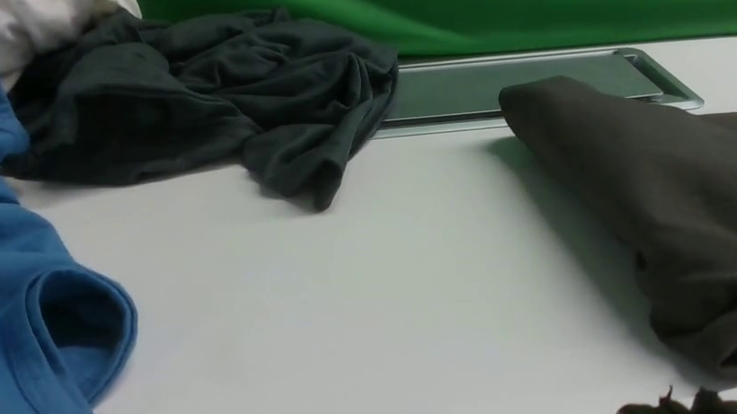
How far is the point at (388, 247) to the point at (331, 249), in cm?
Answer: 3.1 centimetres
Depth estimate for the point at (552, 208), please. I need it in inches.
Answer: 18.2 inches
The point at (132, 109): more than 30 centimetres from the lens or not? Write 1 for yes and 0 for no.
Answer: 1
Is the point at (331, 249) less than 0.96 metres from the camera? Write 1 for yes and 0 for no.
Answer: 1
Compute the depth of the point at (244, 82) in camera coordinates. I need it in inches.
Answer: 21.1 inches
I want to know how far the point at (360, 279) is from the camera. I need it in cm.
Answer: 41.0 centimetres
